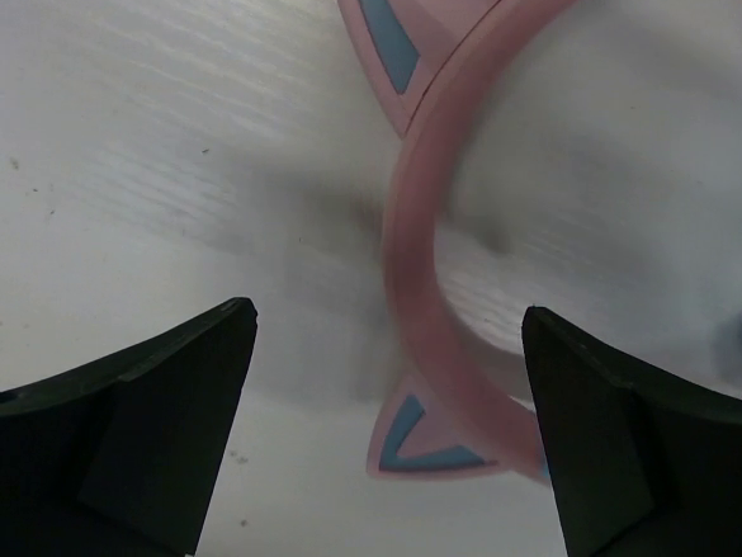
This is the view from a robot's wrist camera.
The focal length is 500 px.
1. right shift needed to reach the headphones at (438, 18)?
Yes
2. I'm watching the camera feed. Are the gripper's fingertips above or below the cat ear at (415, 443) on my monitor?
Above
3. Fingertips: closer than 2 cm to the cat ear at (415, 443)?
No
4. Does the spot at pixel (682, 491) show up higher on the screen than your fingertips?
No
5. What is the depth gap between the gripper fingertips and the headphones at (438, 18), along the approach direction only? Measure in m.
0.042
